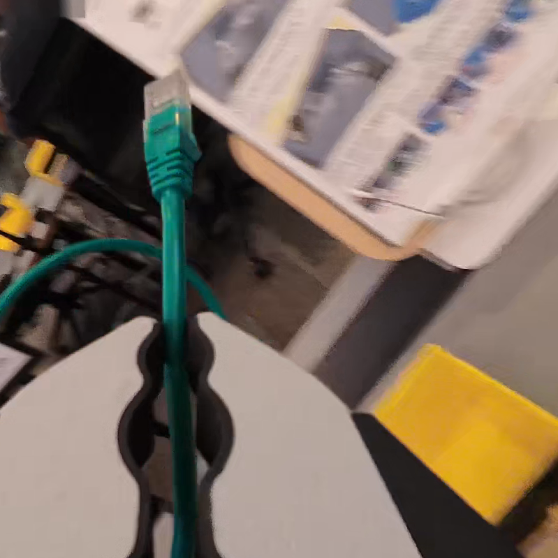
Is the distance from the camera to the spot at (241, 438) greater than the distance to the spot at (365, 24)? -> No.
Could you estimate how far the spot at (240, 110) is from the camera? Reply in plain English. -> I'd say 24.2 inches.
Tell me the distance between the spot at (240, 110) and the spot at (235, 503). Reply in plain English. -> Roughly 22.7 inches.
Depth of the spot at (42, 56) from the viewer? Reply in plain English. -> Somewhere near 61.3 inches.
